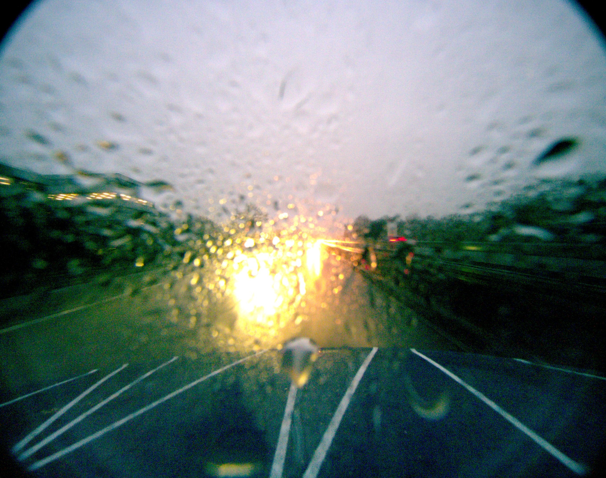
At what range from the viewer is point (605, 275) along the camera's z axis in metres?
2.55

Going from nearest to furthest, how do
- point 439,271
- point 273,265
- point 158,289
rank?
point 439,271 → point 158,289 → point 273,265

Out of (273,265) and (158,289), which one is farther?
(273,265)

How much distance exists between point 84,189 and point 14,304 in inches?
2552

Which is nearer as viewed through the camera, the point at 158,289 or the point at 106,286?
the point at 158,289

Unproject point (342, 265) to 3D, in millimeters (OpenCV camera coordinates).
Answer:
(2474, 1515, 13636)

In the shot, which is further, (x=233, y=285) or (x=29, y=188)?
(x=29, y=188)

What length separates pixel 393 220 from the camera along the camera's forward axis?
170ft

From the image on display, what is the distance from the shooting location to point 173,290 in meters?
7.50

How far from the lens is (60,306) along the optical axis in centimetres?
600

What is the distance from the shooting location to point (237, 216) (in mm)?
42673

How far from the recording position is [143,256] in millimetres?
36758

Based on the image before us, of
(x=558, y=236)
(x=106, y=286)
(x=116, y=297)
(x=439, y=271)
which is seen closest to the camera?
(x=439, y=271)

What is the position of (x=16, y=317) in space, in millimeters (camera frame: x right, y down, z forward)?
(-7091, 1874, 5244)

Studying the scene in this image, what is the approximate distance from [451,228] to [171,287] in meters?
45.3

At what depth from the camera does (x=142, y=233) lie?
3453cm

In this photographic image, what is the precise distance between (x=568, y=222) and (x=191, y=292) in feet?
96.5

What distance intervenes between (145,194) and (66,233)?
3806 cm

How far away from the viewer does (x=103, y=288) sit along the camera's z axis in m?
8.31

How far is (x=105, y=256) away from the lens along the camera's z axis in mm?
33723

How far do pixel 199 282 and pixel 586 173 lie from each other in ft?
272

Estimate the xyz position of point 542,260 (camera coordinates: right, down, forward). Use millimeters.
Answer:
(3563, 285, 3178)

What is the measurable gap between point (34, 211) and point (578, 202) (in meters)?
79.3
